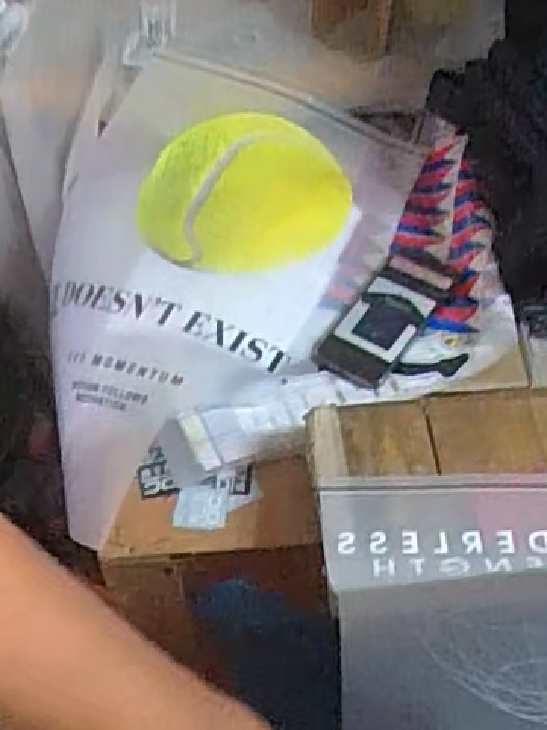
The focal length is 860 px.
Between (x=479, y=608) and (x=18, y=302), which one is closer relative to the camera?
(x=479, y=608)

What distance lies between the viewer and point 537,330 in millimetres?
911

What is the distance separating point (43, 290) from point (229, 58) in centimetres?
40.6

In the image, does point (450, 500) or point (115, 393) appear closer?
point (450, 500)

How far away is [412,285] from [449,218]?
10.1 centimetres

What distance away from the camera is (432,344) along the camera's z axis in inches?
34.99

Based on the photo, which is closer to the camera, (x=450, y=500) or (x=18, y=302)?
(x=450, y=500)

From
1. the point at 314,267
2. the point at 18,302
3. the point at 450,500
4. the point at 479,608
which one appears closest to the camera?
the point at 479,608

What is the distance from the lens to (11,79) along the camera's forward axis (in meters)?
1.114

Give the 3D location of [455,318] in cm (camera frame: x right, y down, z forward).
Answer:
(19.1, -4.7, 89.7)

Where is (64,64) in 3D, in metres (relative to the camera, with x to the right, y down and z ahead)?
(-0.249, -0.359, 1.091)

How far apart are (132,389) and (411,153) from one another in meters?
0.464

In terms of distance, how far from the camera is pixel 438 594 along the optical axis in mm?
514

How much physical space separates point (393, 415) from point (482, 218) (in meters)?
0.292

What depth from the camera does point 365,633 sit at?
0.491 m

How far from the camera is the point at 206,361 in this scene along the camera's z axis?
2.877 feet

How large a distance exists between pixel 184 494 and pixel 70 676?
459mm

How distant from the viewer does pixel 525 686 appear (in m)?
0.456

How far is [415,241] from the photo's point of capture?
0.998m

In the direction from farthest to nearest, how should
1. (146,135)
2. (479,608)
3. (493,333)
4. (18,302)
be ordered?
(18,302)
(146,135)
(493,333)
(479,608)

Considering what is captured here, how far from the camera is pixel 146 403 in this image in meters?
0.864

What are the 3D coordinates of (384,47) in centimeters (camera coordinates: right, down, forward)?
(14.3, -40.2, 112.7)

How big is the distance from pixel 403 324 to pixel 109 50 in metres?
0.484
